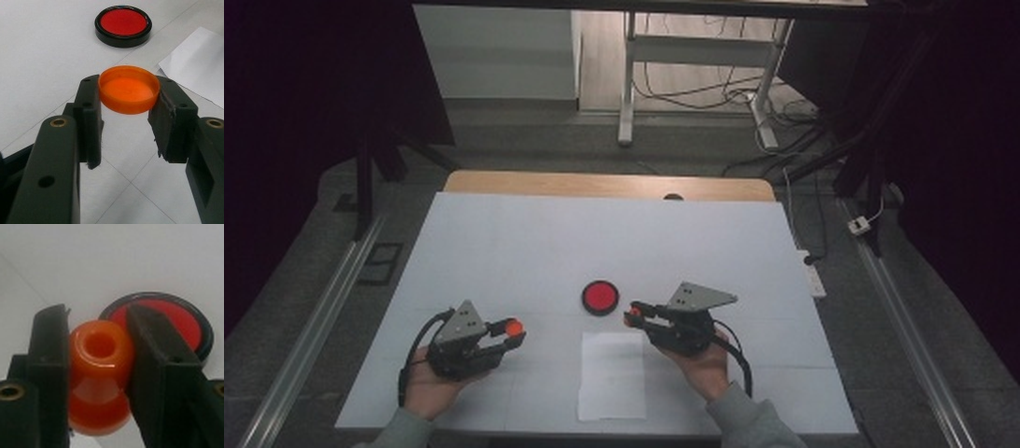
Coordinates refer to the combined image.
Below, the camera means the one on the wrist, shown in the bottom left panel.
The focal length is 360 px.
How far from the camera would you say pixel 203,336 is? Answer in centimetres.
21.8
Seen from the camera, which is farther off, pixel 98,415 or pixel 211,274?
pixel 211,274
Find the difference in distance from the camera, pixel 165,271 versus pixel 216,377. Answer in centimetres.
7.1
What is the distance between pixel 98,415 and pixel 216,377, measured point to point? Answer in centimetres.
13.3
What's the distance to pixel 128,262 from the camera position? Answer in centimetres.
29.2
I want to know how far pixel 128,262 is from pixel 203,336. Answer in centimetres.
10.3
